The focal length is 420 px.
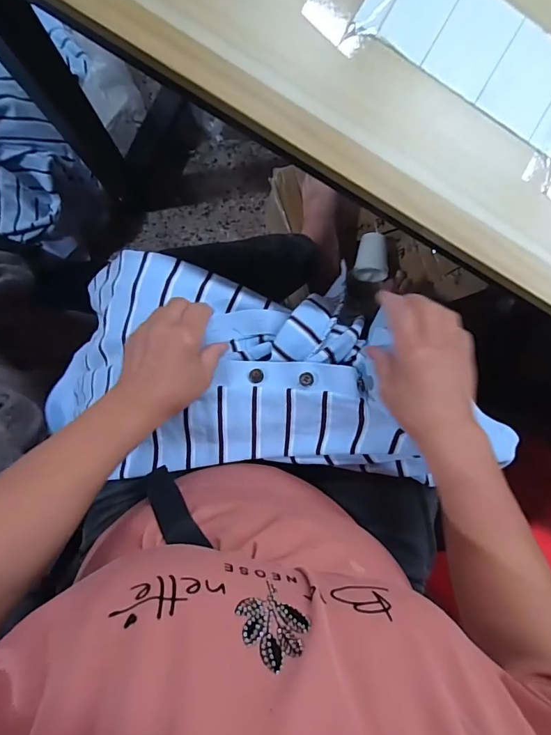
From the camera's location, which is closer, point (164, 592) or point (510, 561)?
point (164, 592)

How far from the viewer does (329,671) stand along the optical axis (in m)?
0.187

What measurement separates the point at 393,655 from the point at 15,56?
0.641 metres

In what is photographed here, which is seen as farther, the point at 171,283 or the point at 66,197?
the point at 66,197

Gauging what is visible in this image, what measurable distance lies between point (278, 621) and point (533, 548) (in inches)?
8.61

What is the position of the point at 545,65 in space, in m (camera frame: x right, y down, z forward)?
(0.207, -0.231, 0.333)

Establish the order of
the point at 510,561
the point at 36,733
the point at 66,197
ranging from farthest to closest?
1. the point at 66,197
2. the point at 510,561
3. the point at 36,733

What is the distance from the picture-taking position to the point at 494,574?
0.300 m

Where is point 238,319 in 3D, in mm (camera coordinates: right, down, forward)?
(-38, -50, 437)

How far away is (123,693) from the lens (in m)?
0.162

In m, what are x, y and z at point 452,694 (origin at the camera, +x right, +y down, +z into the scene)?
(0.083, 0.154, 0.195)

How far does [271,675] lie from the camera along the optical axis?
181 millimetres

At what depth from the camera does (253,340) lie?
1.420 ft

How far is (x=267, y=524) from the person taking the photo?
30.1cm

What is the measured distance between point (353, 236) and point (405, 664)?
2.262ft

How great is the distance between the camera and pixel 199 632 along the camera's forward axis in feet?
0.615

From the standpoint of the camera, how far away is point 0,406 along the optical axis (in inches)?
27.12

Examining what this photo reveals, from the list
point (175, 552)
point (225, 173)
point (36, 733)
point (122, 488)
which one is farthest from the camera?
point (225, 173)

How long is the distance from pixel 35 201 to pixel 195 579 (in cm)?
82.5

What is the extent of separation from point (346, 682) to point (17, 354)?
79.7cm

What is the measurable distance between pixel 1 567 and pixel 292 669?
0.194 m

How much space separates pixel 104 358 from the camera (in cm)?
44.7

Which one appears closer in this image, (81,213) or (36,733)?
(36,733)
